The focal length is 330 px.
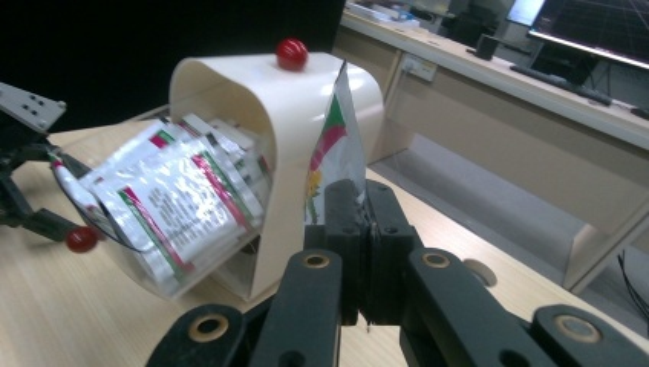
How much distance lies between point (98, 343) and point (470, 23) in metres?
4.509

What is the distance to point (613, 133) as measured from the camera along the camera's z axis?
118.6 cm

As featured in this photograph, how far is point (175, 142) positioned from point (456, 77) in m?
1.479

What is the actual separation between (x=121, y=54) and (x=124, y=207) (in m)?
0.815

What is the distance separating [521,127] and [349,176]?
5.003 ft

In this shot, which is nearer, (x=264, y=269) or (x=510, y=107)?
(x=264, y=269)

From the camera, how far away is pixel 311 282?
64 mm

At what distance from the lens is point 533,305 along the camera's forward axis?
1.391 feet

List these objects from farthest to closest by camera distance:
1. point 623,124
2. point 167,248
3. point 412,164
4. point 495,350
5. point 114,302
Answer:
point 412,164 > point 623,124 > point 114,302 > point 167,248 > point 495,350

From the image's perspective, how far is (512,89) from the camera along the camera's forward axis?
1.328 m

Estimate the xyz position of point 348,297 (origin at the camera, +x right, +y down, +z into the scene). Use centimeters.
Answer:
(0.6, 2.7, 7.9)

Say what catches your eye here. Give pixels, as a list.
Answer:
- sachet (332,150)

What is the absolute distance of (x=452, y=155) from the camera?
2313 mm

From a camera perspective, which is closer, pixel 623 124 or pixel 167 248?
pixel 167 248

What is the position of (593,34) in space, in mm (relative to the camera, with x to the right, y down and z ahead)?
(1138, -630, 1397)

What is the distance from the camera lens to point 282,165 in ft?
0.743

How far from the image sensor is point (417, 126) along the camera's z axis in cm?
165.3

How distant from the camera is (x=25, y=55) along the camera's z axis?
692 millimetres
